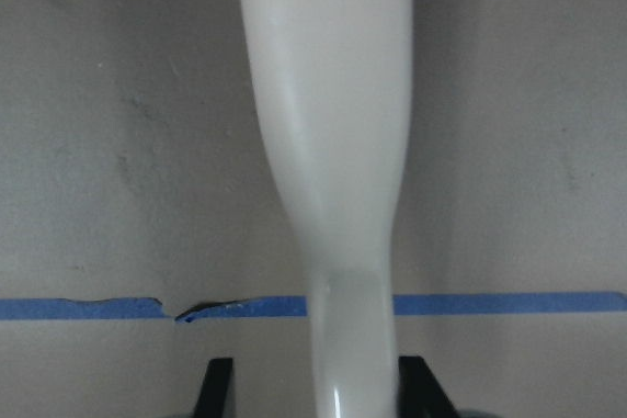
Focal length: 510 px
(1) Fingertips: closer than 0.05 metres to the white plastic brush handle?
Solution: Nope
